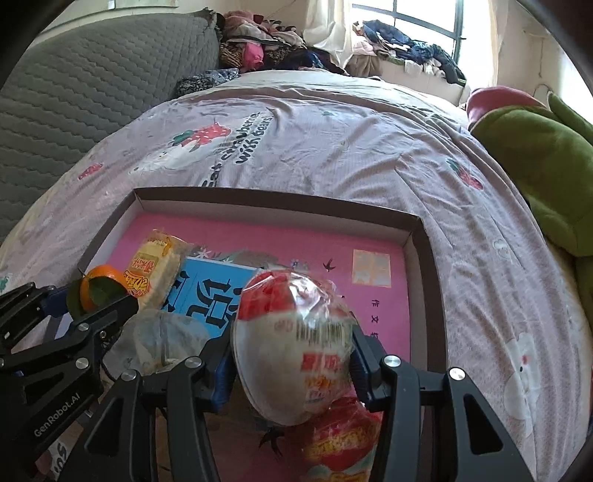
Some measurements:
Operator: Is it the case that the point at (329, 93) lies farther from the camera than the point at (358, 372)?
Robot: yep
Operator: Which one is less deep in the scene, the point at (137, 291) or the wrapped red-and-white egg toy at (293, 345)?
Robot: wrapped red-and-white egg toy at (293, 345)
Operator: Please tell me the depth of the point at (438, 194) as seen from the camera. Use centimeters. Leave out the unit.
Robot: 23.6
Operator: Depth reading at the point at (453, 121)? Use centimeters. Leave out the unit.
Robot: 41.7
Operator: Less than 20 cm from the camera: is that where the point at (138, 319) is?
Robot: yep
